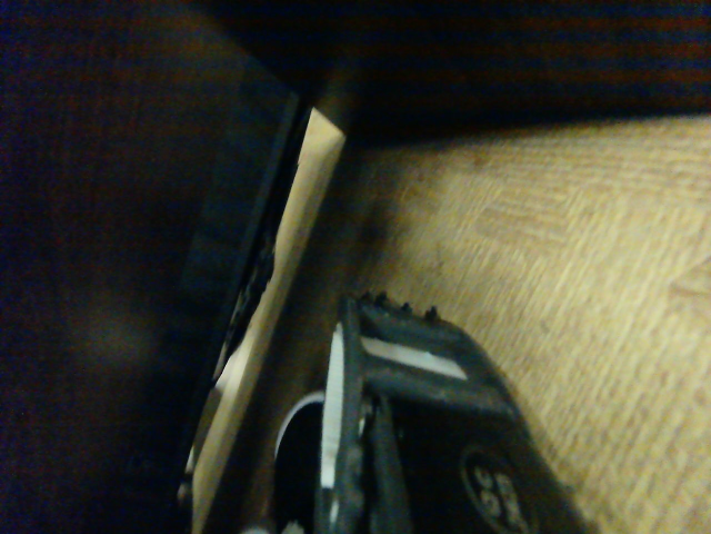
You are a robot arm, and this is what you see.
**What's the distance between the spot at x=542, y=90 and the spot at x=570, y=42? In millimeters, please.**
18mm.

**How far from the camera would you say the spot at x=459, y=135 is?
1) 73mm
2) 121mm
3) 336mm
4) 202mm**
2

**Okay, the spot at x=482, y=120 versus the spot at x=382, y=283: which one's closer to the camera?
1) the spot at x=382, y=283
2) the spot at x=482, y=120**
2

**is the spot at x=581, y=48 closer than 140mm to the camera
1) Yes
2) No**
1

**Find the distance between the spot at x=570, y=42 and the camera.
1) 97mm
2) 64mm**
2

